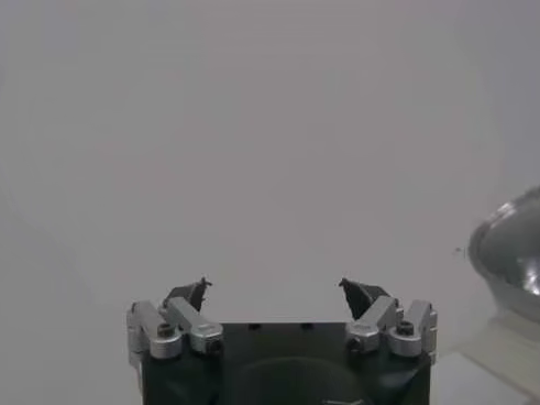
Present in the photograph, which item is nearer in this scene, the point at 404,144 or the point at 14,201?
the point at 14,201

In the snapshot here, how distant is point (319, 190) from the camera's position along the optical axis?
498 millimetres

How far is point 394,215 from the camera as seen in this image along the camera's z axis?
517 mm

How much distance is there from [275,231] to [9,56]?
379 mm

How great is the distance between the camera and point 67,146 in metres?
0.425

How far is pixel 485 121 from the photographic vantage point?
0.537m

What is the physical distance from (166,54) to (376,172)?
0.317 meters

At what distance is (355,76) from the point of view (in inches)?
19.56

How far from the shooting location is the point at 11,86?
405 mm

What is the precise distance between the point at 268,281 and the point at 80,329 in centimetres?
24.7

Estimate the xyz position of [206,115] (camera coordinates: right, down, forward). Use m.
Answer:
(-0.082, -0.111, 0.463)

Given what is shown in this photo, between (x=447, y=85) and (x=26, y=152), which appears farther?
(x=447, y=85)

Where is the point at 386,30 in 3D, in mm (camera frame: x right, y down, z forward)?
(157, -232, 498)

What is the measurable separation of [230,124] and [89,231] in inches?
8.69

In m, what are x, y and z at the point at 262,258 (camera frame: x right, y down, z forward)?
(-0.011, 0.075, 0.490)

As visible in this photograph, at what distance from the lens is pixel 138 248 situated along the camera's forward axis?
17.72 inches

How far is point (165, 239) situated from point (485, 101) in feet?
1.610

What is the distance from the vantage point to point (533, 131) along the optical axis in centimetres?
55.0

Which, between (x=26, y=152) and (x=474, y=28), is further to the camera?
(x=474, y=28)

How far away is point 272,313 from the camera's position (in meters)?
0.495

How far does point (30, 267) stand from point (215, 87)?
0.317 m
